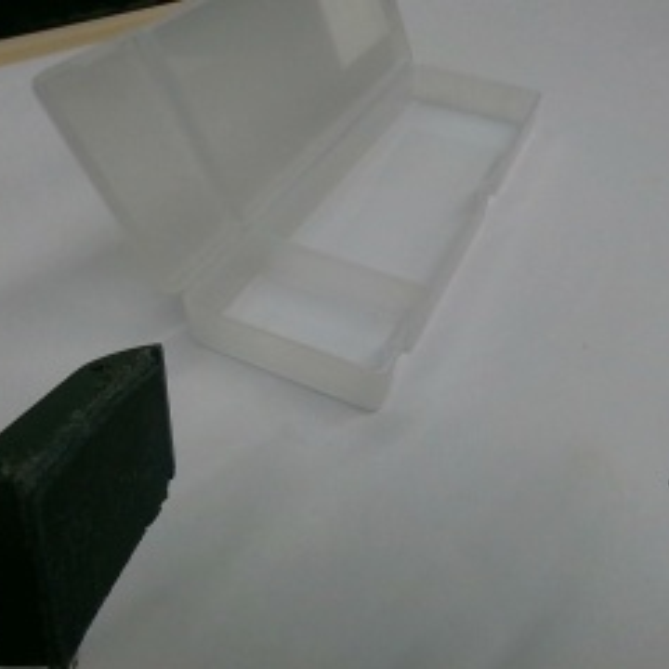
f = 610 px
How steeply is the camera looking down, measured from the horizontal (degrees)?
47
